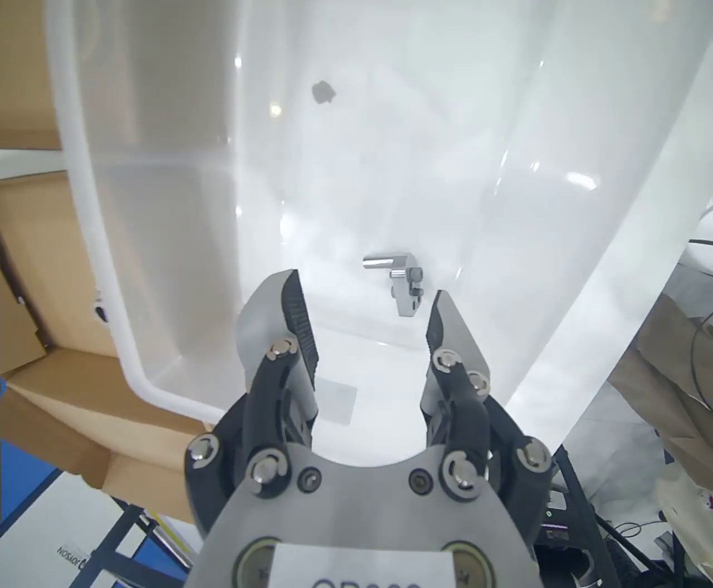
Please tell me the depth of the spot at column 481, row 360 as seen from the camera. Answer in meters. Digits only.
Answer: 0.096
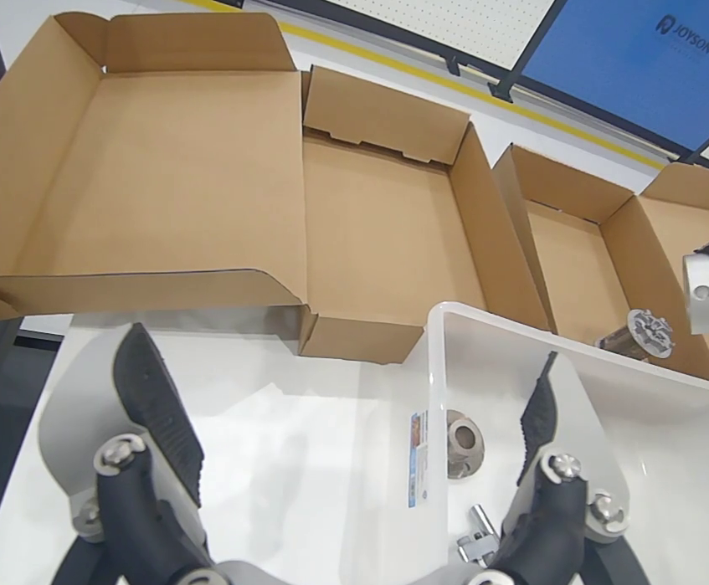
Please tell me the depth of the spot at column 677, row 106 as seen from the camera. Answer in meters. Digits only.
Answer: 2.439
